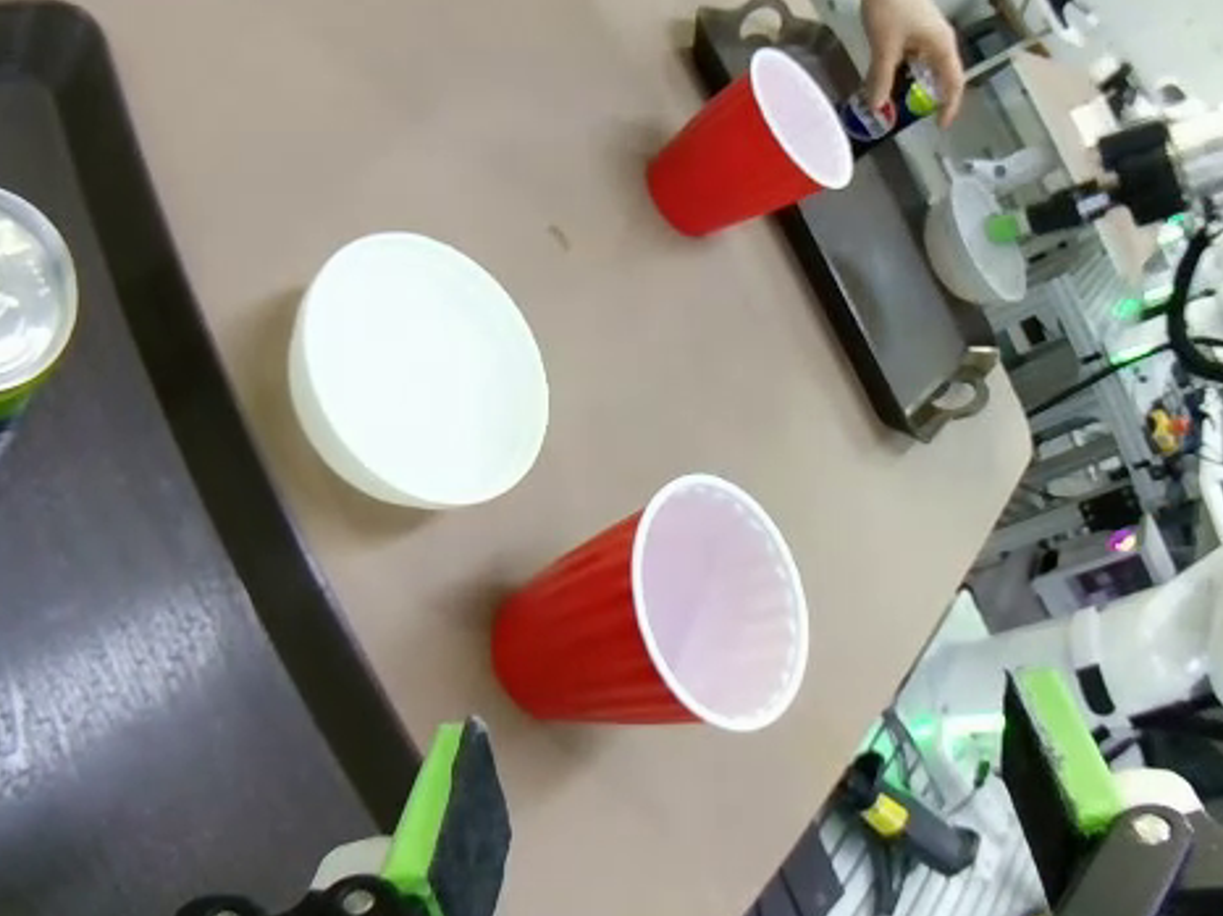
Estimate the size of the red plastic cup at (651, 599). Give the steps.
True span ≈ 11.7 cm
Edges: (517, 591), (803, 608)
Apparent span = √((803 − 517)² + (608 − 591)²) = 287 px
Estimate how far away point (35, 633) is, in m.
0.240
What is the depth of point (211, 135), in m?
0.365
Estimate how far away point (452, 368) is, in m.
0.362
